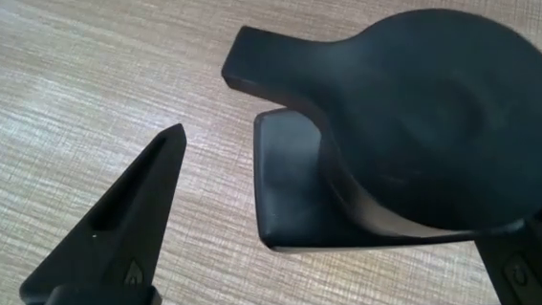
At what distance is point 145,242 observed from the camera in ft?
0.282

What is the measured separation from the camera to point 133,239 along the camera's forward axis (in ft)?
0.260

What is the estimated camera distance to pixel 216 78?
0.662 feet

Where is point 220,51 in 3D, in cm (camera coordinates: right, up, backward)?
(-3.3, 6.7, -20.6)

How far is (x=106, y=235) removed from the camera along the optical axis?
75 mm

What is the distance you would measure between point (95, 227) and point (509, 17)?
241 mm

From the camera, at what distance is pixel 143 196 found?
0.282ft

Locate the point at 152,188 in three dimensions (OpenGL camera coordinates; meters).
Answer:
(-0.034, -0.010, -0.091)

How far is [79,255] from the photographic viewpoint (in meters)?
0.070

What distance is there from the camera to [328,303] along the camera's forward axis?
162 mm

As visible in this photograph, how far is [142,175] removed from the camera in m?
0.092

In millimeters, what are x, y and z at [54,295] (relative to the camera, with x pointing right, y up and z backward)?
(-42, -28, -61)

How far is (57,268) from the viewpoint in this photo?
68 millimetres
